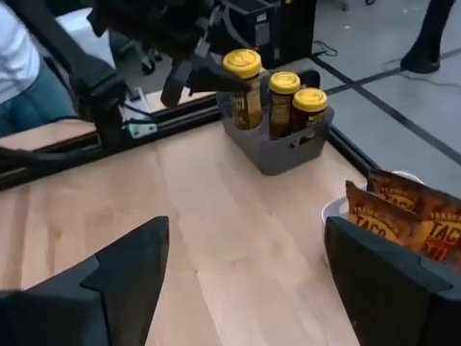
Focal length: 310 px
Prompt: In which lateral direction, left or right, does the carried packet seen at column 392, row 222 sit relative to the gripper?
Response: Right

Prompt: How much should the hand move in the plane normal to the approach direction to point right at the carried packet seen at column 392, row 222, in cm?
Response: Right: 16.4 centimetres / down: 9.9 centimetres

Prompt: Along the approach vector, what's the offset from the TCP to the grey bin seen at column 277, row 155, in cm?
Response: About 37.1 centimetres

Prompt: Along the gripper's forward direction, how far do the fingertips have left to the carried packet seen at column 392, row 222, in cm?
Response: About 17.7 centimetres

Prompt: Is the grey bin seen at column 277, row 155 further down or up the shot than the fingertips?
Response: Up

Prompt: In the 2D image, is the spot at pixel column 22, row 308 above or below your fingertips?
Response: Below

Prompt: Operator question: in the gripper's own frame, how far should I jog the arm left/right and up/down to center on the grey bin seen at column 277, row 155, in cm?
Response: Right: 8.2 centimetres / down: 8.8 centimetres

